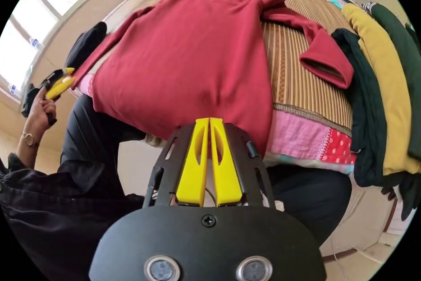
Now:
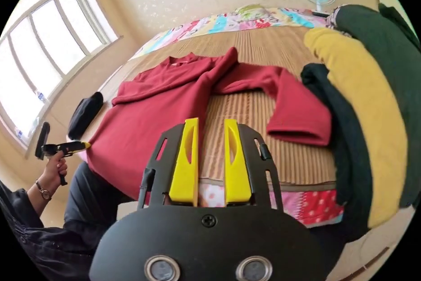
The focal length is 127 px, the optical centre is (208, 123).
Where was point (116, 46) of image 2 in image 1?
out of view
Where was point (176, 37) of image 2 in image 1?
out of view
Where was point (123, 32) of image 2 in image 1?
out of view
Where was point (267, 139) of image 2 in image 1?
[303, 72]
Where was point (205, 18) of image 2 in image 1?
out of view
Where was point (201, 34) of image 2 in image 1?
out of view
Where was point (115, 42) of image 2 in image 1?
out of view
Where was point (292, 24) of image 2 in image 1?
out of view
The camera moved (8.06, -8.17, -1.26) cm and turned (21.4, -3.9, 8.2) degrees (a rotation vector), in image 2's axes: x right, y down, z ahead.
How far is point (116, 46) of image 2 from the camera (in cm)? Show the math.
Match in image 1: out of view, so can't triangulate
Depth by eye ≈ 137.2 cm
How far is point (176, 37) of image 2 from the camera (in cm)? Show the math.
Match in image 1: out of view, so can't triangulate
Depth by eye ≈ 103.3 cm
